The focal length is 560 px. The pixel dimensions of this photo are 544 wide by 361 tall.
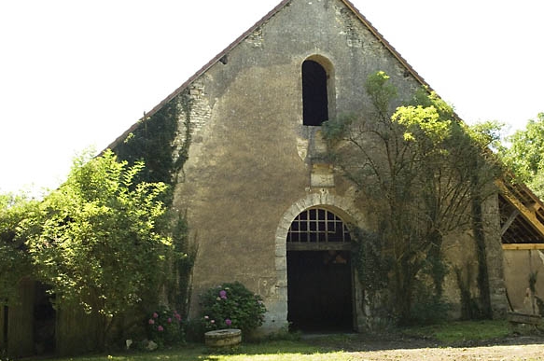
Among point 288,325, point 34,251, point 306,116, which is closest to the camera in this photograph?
point 34,251

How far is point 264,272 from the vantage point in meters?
12.7

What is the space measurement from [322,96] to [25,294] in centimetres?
908

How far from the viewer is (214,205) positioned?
1275cm

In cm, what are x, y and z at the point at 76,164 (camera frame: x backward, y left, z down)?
(-1114, 381, -31)

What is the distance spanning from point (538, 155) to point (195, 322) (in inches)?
946

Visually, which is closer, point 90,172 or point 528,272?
point 90,172

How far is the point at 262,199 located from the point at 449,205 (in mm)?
4581

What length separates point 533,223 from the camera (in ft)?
47.6

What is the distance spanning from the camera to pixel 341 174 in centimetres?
1370

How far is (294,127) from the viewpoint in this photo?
13647mm

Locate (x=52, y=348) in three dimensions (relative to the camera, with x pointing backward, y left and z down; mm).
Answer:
(-11972, 4621, 3544)

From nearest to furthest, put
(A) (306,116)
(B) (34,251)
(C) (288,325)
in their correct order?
(B) (34,251), (C) (288,325), (A) (306,116)

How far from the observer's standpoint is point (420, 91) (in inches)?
530

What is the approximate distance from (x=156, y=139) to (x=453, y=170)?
6.99 metres

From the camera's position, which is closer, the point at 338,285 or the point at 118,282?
the point at 118,282

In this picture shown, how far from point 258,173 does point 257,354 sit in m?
4.42

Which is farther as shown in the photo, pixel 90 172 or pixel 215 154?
pixel 215 154

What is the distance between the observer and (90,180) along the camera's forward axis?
11.0 m

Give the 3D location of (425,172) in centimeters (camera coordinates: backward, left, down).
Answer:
(-1332, -368, -20)

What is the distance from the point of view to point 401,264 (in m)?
13.5

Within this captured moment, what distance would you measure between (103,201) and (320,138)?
5.52 meters

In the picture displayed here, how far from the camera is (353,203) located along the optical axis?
13.7 meters
